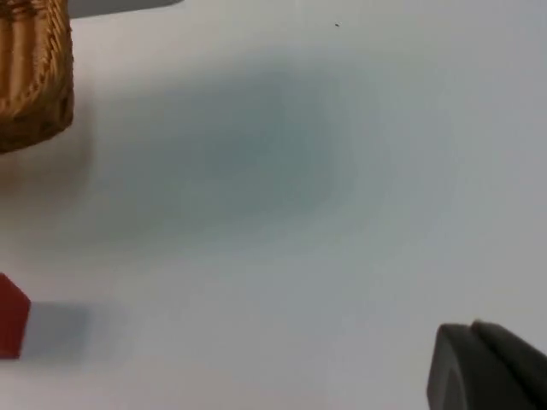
(1) Work out how far pixel (401, 261) is from the camera's viewpoint.
Solution: 38.7 centimetres
(2) Has pixel (306, 368) got more than 50 centimetres of space between it and the camera?
Solution: no
(3) Checking: how far is pixel (290, 75) from pixel (72, 298)?
Solution: 28.4 centimetres
(4) How far is pixel (453, 137) from where the picture was taken?
Solution: 44.8 centimetres
(5) Tell me if pixel (293, 43) is beyond 30 centimetres from the camera.
Solution: yes
(6) Give the depth of pixel (93, 321) relative to the camera.
Solution: 37.8 centimetres
(7) Is pixel (290, 75) less than 28 centimetres away from where the picture was taken?
Solution: no
(8) Find the distance between pixel (93, 321) and pixel (401, 261).
Solution: 22.8 centimetres
